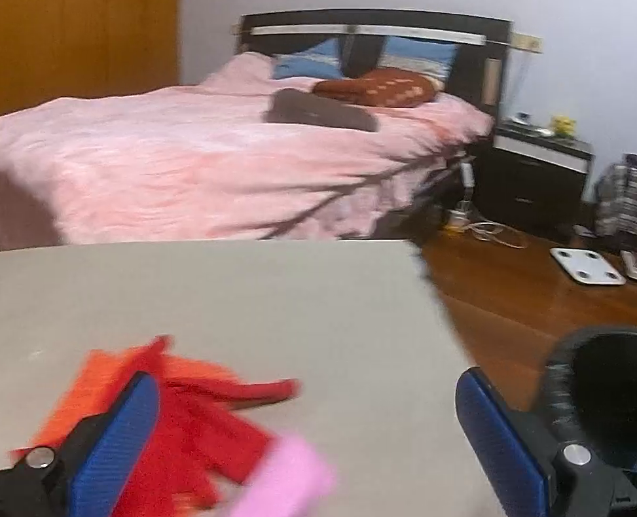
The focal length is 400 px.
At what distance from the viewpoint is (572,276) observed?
1.381 m

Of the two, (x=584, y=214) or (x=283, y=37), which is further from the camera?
(x=283, y=37)

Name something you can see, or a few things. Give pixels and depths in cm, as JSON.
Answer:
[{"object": "pink cover", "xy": [202, 148], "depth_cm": 76.0}, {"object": "grey table", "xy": [190, 299], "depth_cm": 36.7}, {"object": "wooden wardrobe", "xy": [32, 10], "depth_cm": 187.9}]

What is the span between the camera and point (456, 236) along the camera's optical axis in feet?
5.441

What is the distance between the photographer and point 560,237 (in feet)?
5.386

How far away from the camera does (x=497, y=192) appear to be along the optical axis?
175.3 centimetres

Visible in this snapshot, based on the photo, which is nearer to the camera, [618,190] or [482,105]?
[618,190]

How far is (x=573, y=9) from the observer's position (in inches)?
56.74

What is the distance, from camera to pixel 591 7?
4.512 ft

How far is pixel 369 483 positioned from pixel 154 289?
0.274m

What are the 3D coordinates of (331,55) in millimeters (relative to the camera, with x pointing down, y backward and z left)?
(-1236, -2224, -86)

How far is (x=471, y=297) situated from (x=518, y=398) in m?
0.446

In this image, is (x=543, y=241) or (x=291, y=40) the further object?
(x=291, y=40)

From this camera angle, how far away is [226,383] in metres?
0.249

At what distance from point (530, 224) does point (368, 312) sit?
65.42 inches

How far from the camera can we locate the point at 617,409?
316 mm

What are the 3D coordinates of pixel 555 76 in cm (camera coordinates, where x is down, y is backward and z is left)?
(-93.2, -165.0, -122.5)

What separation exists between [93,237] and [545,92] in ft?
6.879
